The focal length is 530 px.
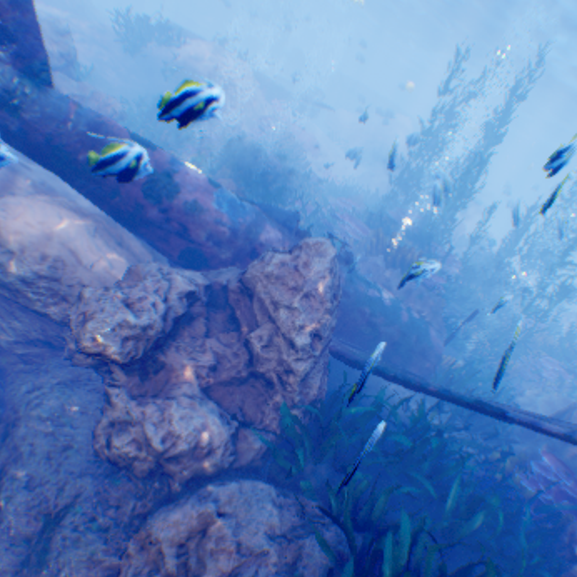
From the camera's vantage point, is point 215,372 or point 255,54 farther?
point 255,54

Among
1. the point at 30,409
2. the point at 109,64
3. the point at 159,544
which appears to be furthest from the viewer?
the point at 109,64

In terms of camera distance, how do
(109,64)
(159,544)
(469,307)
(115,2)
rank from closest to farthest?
1. (159,544)
2. (469,307)
3. (109,64)
4. (115,2)

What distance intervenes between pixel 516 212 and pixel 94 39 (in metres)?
16.9

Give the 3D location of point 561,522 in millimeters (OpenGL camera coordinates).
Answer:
(3990, -3438, -7369)

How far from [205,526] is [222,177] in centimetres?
1310

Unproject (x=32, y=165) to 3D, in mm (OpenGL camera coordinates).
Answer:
(-4184, 1960, -9157)

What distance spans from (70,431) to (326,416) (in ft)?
11.4

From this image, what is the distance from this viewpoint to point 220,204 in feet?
27.3

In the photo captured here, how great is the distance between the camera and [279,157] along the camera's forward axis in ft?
75.8

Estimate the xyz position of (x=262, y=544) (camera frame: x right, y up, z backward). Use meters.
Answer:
(-0.24, -2.49, -4.97)

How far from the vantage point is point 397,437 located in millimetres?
7179

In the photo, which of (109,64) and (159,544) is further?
(109,64)

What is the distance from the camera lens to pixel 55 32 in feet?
47.4

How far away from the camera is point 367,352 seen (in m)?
9.84

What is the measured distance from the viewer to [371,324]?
402 inches

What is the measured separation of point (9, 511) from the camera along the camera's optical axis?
6471mm

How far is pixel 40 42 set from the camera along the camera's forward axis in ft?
22.2

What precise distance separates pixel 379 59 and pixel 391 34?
965 inches

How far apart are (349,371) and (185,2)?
144 feet

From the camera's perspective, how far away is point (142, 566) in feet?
15.9

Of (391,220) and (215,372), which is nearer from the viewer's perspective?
(215,372)

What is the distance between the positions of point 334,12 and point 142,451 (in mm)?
67525
